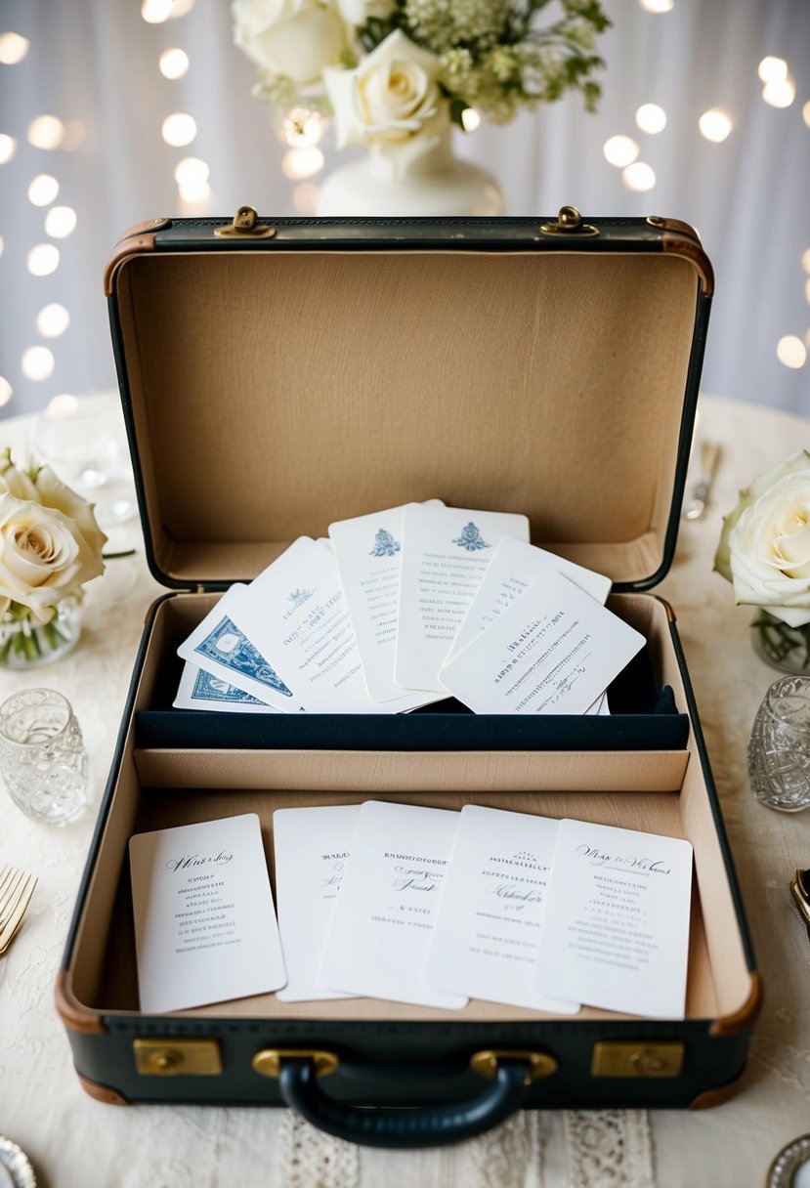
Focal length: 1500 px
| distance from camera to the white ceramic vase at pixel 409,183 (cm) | 113 |
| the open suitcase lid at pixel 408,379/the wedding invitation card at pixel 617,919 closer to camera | wedding invitation card |
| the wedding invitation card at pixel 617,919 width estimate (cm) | 9 |
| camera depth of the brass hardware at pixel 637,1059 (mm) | 815 |
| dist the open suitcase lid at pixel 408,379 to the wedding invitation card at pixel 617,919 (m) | 0.41 |
